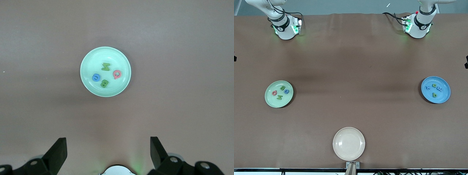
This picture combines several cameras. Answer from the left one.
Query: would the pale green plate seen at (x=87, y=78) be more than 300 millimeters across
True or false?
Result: False.
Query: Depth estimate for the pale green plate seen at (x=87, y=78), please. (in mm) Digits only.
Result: 576
